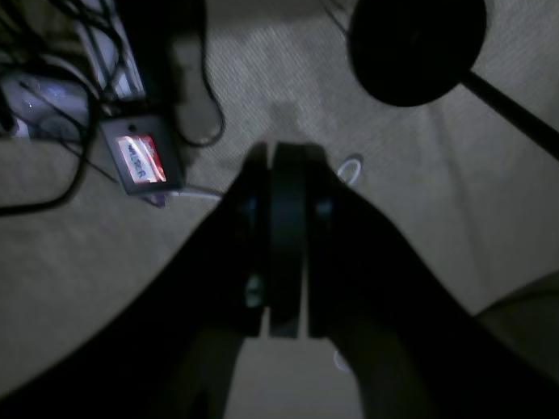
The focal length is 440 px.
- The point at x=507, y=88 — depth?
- 76.1 cm
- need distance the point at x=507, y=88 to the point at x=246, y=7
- 46.6 cm
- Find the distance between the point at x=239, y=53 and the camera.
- 69.3 cm
